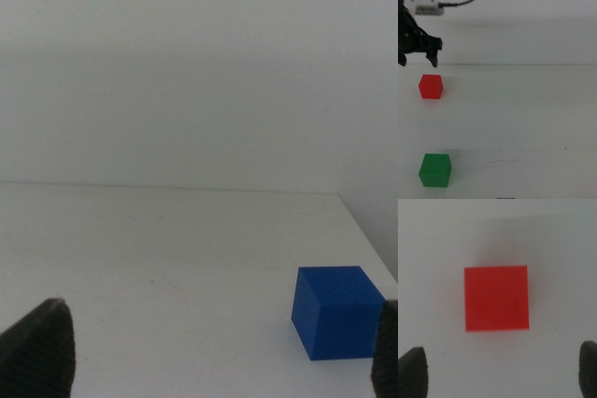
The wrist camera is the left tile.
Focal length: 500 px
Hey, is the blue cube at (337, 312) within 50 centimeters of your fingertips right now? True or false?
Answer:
True.
